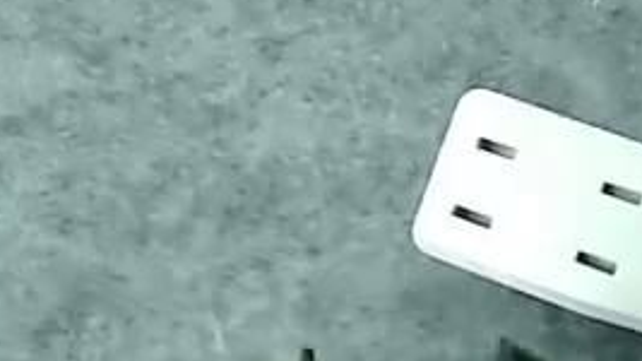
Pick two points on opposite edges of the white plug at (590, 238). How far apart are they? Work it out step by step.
True size: about 2.9 cm
Endpoints: (566, 305), (626, 140)
Size in pixels = sqrt((626 - 566)^2 + (305 - 140)^2) = 176 px
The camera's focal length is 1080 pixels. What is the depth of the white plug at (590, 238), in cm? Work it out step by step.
Distance from the camera = focal length * true size / size in pixels = 1080 * 2.9 / 176 = 17.8 cm
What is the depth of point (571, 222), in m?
0.18
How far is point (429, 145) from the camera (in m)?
0.21
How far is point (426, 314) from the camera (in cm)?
19.4
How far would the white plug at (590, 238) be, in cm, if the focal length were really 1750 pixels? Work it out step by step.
Distance from the camera = focal length * true size / size in pixels = 1750 * 2.9 / 176 = 28.8 cm
